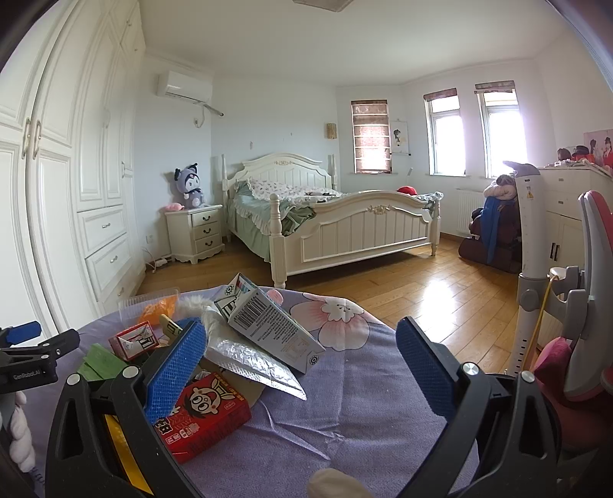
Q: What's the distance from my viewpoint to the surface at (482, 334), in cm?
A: 94.4
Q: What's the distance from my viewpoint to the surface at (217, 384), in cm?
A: 17.3
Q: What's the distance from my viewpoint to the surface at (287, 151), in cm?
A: 340.0
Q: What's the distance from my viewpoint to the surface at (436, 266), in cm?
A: 195.4
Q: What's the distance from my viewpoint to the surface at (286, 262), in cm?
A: 156.7
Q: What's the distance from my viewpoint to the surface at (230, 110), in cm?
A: 285.6
